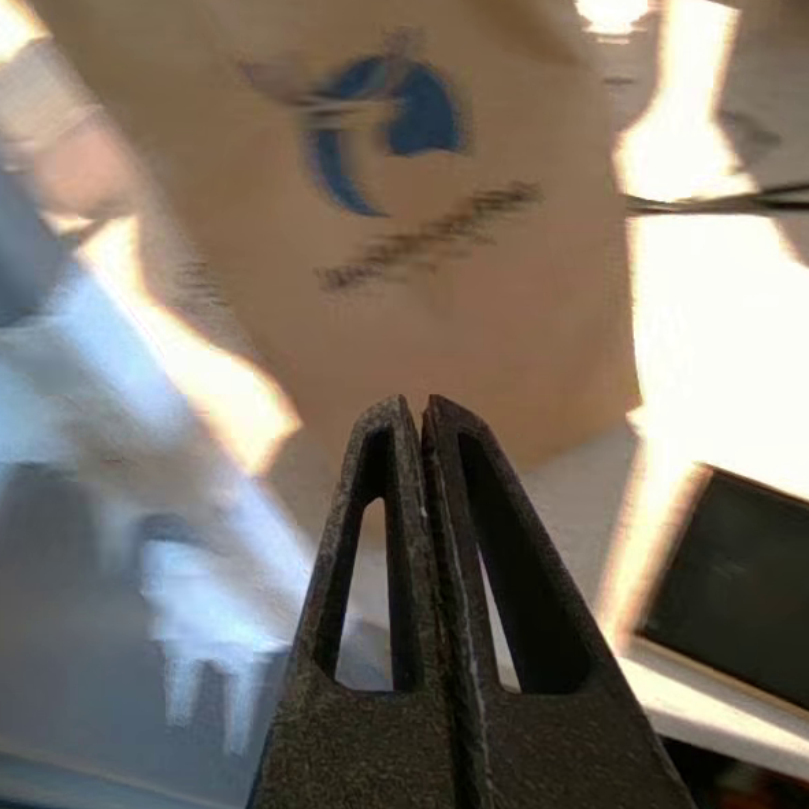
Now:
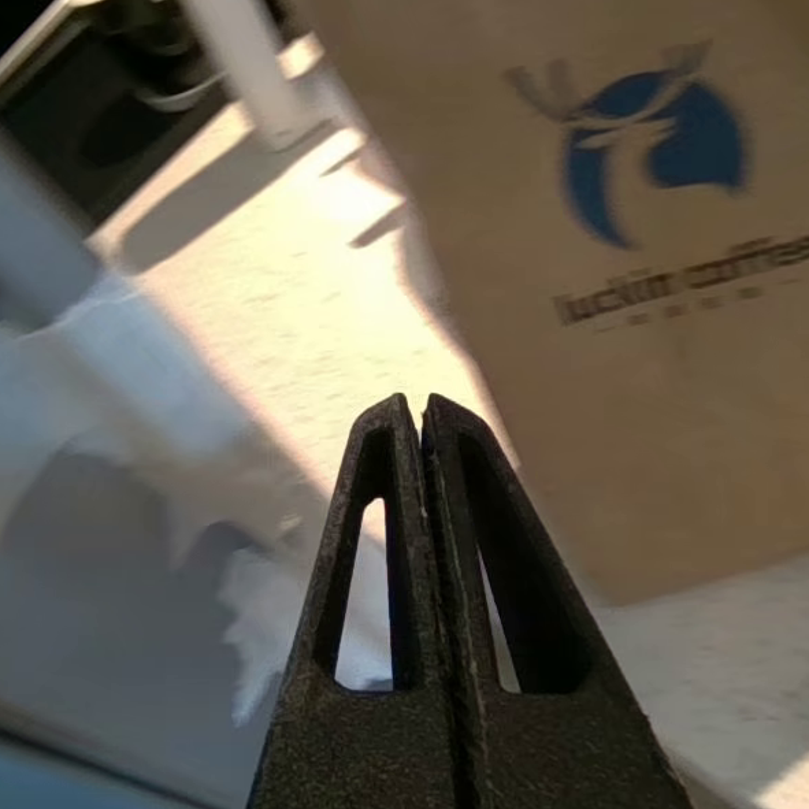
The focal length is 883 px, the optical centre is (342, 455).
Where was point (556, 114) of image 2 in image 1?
[293, 100]
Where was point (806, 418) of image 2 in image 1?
[534, 343]
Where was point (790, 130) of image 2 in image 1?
[493, 96]
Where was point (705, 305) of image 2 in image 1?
[447, 258]
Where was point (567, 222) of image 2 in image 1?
[320, 200]
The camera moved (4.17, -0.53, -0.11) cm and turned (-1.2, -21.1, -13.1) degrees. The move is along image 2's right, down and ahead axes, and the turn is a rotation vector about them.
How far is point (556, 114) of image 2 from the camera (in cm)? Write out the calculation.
Same point in image 1: (293, 100)
Lens distortion: small
With the camera's turn undone = (293, 100) rotated by (1.2, 21.1, 13.1) degrees = (719, 91)
Parallax in x = 719 - 556 = 163 px
Pixels from centre = 719 - 342 = 377 px
Depth = (focal length * move right - pixels from centre * move ahead) / parallax = (883 * 4.17 - 377 * (-0.11)) / 163 = (3682.11 - (-41.47)) / 163 = 3723.58 / 163 = 22.8 cm
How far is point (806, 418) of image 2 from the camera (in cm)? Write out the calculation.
Same point in image 1: (534, 343)
Lens distortion: small
With the camera's turn undone = (534, 343) rotated by (1.2, 21.1, 13.1) degrees = (950, 399)
Parallax in x = 950 - 806 = 144 px
Pixels from centre = 950 - 342 = 608 px
Depth = (focal length * move right - pixels from centre * move ahead) / parallax = (883 * 4.17 - 608 * (-0.11)) / 144 = (3682.11 - (-66.88)) / 144 = 3748.99 / 144 = 26.0 cm
